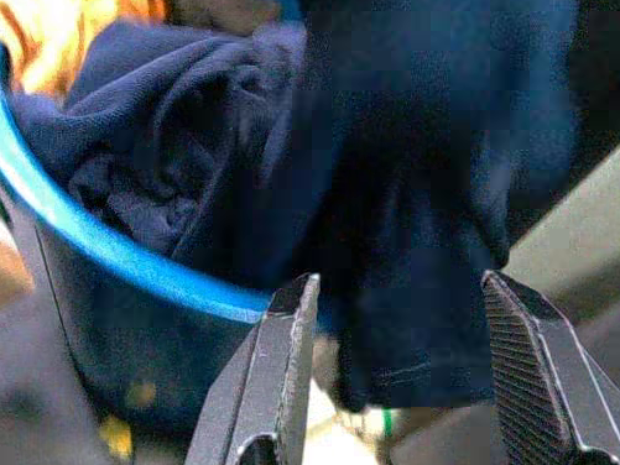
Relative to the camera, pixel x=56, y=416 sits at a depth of forty-one centimetres.
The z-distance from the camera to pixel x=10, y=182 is twenty-one centimetres.
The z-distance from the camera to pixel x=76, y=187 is twenty-five centimetres.
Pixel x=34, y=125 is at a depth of twenty-four centimetres.
